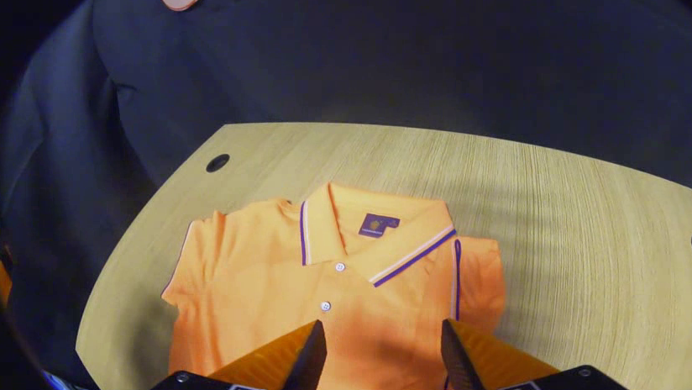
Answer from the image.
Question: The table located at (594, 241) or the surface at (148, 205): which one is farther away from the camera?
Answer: The surface at (148, 205) is further.

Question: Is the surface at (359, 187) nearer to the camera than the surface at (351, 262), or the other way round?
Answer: The surface at (351, 262) sits closer.

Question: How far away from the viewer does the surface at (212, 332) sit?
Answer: Maybe 23.0 cm.

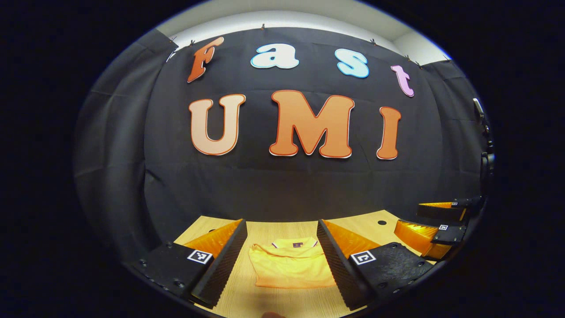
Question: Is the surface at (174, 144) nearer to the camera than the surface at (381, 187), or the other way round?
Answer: The surface at (174, 144) sits closer.

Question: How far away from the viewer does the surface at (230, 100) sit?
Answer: Maybe 53.4 cm.

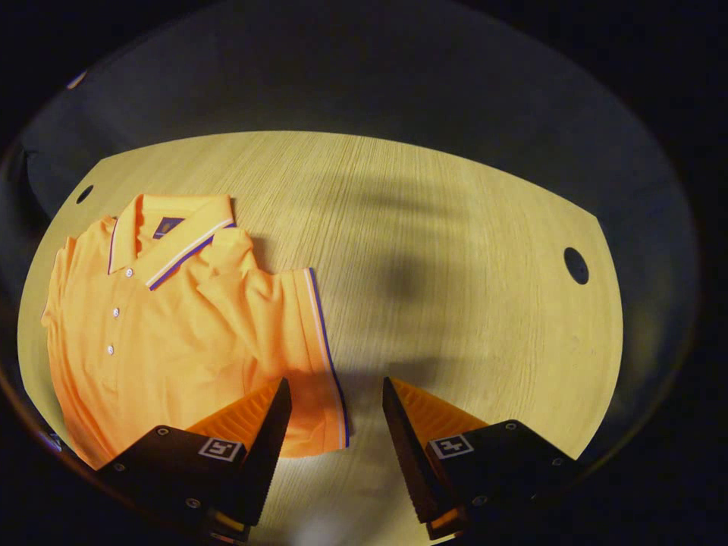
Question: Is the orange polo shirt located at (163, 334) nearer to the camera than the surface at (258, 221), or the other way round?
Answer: The orange polo shirt located at (163, 334) sits closer.

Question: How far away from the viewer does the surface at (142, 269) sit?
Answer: Maybe 16.2 cm.

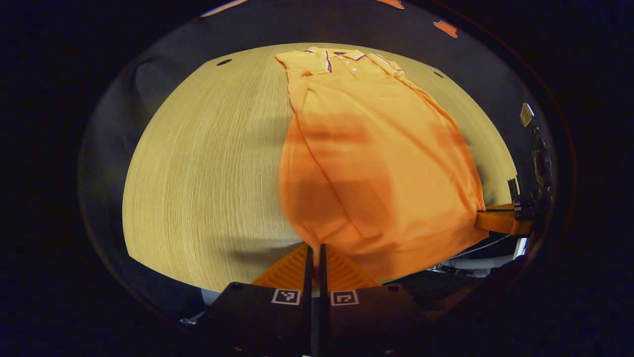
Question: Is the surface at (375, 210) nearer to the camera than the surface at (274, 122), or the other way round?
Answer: The surface at (375, 210) sits closer.

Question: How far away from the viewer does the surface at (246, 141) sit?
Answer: Maybe 19.2 cm.

